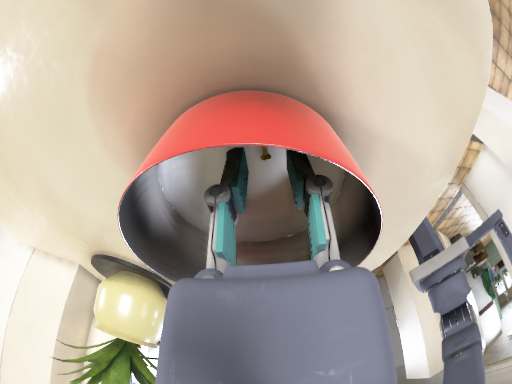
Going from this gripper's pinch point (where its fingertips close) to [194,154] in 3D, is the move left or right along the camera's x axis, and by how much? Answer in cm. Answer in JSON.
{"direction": "left", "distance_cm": 6.3}

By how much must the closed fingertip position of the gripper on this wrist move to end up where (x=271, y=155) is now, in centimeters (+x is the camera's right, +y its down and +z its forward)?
(0.6, -1.6, 3.3)

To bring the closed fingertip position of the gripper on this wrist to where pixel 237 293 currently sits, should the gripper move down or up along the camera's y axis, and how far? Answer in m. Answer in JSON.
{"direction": "down", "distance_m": 0.045}

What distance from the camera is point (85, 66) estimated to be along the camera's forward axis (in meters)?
0.10

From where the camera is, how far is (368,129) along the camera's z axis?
150mm

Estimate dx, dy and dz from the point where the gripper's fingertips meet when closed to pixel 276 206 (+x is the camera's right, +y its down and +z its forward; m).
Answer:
(0.015, 0.031, 0.078)

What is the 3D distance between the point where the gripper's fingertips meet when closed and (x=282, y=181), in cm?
5.7

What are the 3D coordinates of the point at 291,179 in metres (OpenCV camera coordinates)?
(0.023, -0.008, 0.126)

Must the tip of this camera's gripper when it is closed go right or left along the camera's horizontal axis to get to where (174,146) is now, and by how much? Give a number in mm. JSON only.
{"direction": "left", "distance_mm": 44}

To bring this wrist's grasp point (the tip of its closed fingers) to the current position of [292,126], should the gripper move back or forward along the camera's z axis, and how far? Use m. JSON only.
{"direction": "back", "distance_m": 0.047}

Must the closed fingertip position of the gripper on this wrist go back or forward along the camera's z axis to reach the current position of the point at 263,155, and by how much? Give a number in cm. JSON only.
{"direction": "forward", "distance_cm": 2.5}

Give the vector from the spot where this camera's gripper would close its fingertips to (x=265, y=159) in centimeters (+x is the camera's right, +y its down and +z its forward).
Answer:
(0.0, -1.1, 2.5)

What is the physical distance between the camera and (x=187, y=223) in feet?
0.76

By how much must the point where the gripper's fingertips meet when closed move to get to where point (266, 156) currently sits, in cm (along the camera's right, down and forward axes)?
(0.1, -1.4, 2.5)

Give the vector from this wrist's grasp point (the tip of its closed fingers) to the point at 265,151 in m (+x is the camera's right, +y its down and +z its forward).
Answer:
(0.000, -0.018, 0.022)

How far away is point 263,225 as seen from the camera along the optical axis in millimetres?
237

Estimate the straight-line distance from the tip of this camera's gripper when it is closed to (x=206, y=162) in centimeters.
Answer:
6.6
